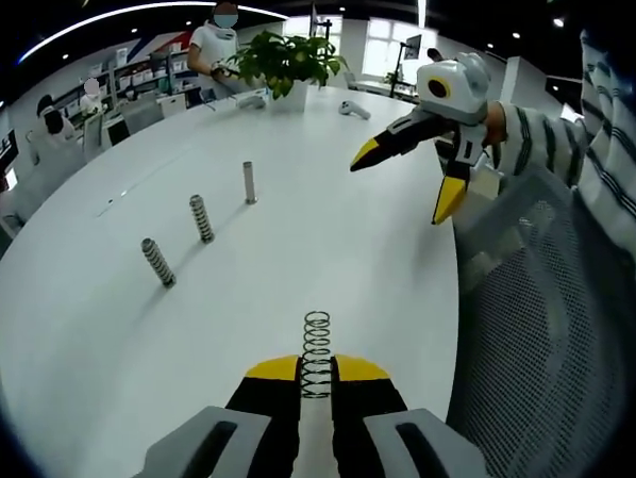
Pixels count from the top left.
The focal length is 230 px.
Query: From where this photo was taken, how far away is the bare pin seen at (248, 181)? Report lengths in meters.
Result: 0.273 m
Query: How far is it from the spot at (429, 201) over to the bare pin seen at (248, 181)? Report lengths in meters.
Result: 0.281 m
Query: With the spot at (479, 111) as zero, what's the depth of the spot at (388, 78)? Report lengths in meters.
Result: 3.173 m
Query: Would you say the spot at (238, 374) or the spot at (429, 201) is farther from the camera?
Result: The spot at (429, 201)
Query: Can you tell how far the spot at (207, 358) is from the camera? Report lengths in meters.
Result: 0.147 m
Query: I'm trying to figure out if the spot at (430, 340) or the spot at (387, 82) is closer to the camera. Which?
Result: The spot at (430, 340)
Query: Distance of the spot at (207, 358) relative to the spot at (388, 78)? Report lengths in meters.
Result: 4.723 m
